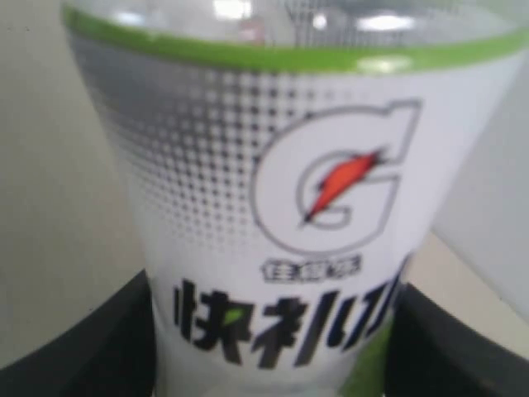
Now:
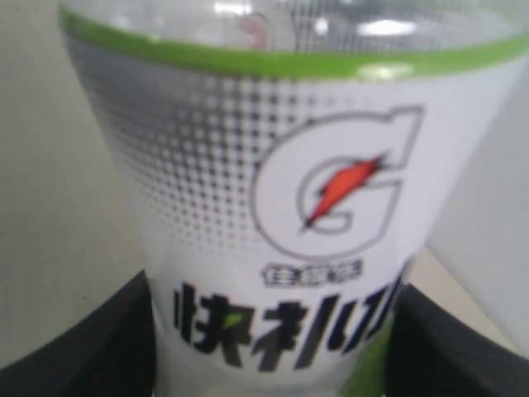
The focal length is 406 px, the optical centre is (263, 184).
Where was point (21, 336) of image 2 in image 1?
[29, 352]
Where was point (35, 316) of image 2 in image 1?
[42, 331]
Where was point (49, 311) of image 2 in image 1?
[55, 325]
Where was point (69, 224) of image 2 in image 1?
[72, 238]
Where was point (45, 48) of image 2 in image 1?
[39, 66]
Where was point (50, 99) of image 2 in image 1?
[46, 116]
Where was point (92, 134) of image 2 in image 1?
[90, 147]
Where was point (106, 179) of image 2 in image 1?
[106, 190]
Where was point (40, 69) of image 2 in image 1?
[35, 87]
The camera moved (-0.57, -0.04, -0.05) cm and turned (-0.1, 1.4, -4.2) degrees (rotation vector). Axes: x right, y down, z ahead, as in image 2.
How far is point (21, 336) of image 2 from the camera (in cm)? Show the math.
Same point in image 1: (29, 352)
Lens distortion: small
Corrected for the turn = (29, 352) rotated by (0.1, -1.4, 4.2) degrees = (4, 335)
Parallax in x = 4 - 21 = -17 px
Pixels from centre = 4 - 263 = -259 px
Depth = (focal length · move right - pixels from centre · move ahead) / parallax = (406 · (-0.57) - (-259) · (-0.05)) / (-17) = (-231.42 - 12.95) / (-17) = -244.37 / (-17) = 14.4 cm
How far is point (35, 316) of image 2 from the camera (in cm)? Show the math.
Same point in image 1: (42, 331)
Lens distortion: small
Corrected for the turn = (42, 331) rotated by (0.1, -1.4, 4.2) degrees = (19, 315)
Parallax in x = 19 - 35 = -16 px
Pixels from centre = 19 - 263 = -244 px
Depth = (focal length · move right - pixels from centre · move ahead) / parallax = (406 · (-0.57) - (-244) · (-0.05)) / (-16) = (-231.42 - 12.2) / (-16) = -243.62 / (-16) = 15.2 cm
